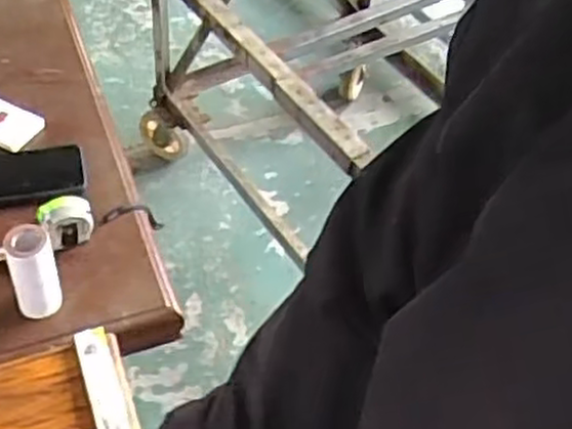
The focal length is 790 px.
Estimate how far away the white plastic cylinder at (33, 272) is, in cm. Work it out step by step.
Opposite edges: (21, 224), (44, 319)
Physical size ≈ 9.4 cm
Size in pixels = √((44 - 21)² + (319 - 224)²) = 98 px
Depth = focal length · physical size / size in pixels = 790 · 9.4 / 98 = 75.8 cm
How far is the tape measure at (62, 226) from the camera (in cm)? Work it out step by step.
Opposite edges: (36, 221), (94, 221)
Physical size ≈ 6.1 cm
Size in pixels = 94 - 36 = 58 px
Depth = focal length · physical size / size in pixels = 790 · 6.1 / 58 = 83.1 cm
